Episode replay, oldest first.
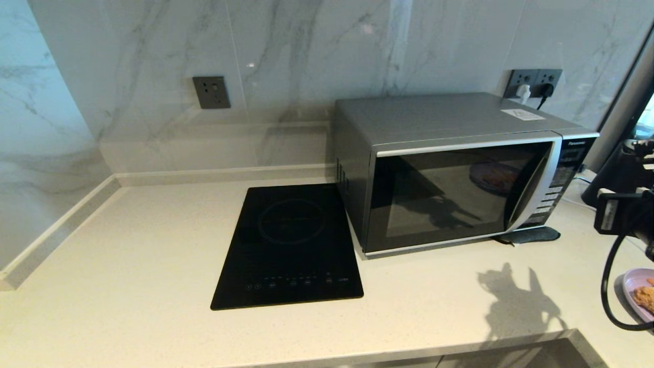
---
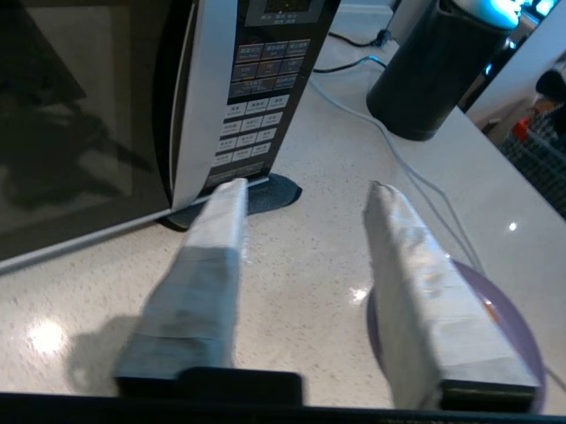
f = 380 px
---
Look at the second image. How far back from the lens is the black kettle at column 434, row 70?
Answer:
About 56.1 cm.
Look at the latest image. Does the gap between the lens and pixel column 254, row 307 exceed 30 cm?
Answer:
Yep.
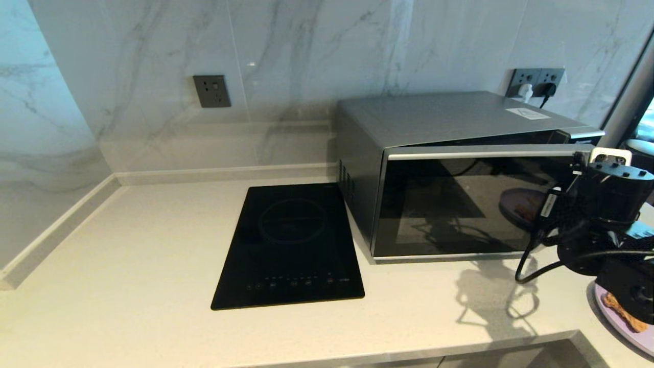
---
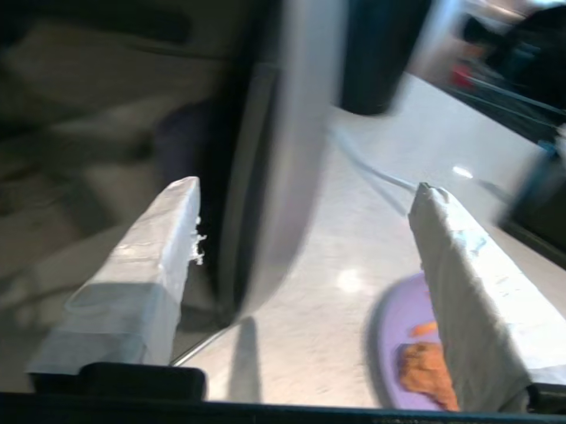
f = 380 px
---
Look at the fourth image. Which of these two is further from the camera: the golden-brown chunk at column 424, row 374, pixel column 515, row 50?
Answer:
Pixel column 515, row 50.
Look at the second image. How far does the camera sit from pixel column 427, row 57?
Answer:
About 55.6 cm.
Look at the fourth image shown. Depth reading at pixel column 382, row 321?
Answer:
About 34.2 cm.
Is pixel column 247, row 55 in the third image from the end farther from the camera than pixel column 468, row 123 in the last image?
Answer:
Nope.
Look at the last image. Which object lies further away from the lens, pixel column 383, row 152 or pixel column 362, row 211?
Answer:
Pixel column 383, row 152.
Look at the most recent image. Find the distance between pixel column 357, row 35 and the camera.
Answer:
About 52.5 cm.
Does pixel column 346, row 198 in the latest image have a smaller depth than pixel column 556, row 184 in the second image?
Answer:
Yep.
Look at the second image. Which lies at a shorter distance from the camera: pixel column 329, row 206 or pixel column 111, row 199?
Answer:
Pixel column 111, row 199.
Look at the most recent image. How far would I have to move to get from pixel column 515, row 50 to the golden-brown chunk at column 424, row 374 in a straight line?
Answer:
About 104.5 cm.
